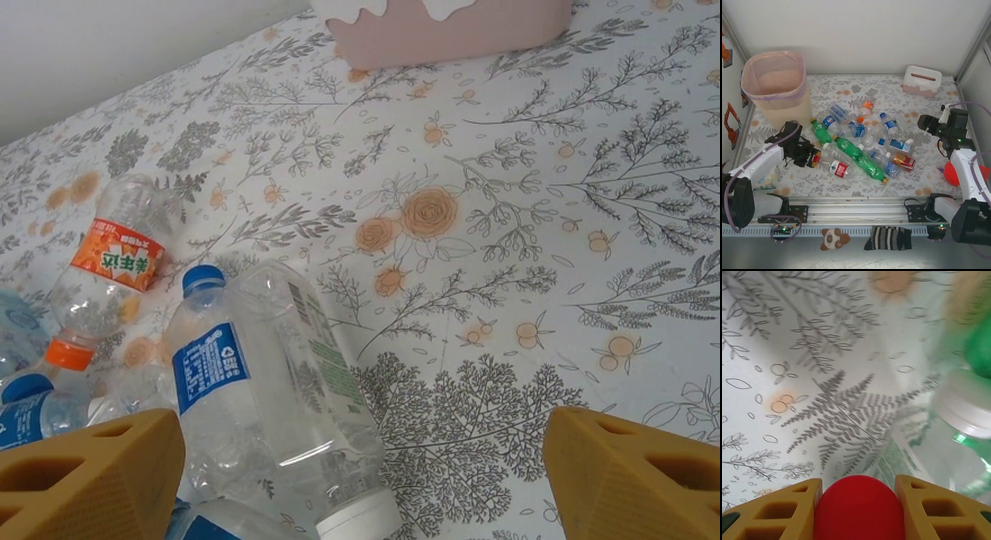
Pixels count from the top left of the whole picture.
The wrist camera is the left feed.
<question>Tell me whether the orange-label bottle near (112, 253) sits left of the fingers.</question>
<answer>yes</answer>
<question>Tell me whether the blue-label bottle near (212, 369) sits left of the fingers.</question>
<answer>yes</answer>
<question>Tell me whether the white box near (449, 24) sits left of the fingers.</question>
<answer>no</answer>
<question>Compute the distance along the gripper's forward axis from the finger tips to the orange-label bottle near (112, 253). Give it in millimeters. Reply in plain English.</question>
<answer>For the fingertips to be even with the orange-label bottle near (112, 253), the arm must advance 236 mm.</answer>
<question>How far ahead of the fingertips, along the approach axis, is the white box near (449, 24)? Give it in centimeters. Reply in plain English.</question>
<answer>The white box near (449, 24) lies ahead of the gripper tips, along the gripper axis, by 29.0 cm.</answer>
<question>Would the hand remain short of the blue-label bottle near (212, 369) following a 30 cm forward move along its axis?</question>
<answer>no</answer>
